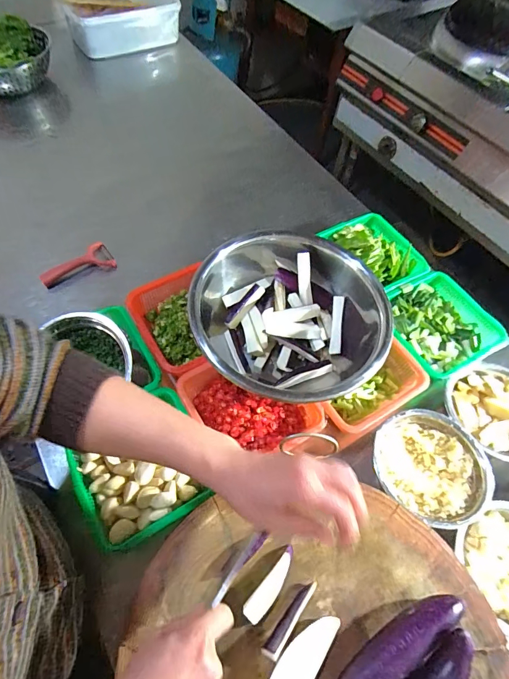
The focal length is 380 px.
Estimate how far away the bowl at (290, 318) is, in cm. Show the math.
Edge pixels: (187, 314), (392, 314)
Real size: about 30.5 cm
Apparent size = 392 - 187 = 205 px
Distance from the camera = focal length * real size / apparent size = 380 * 30.5 / 205 = 56.5 cm
